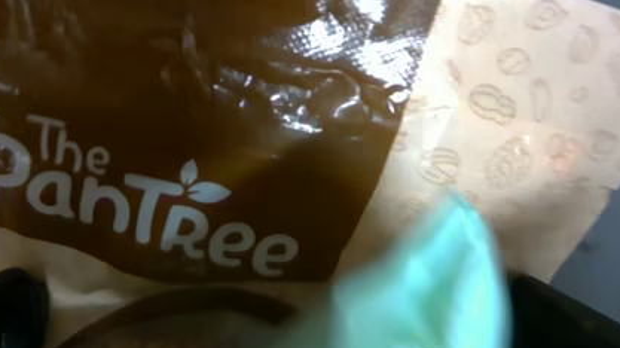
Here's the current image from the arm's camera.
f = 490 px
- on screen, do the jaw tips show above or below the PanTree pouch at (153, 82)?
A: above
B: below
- B
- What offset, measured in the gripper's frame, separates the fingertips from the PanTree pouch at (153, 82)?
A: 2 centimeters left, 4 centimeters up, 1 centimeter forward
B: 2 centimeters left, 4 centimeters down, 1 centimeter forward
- A
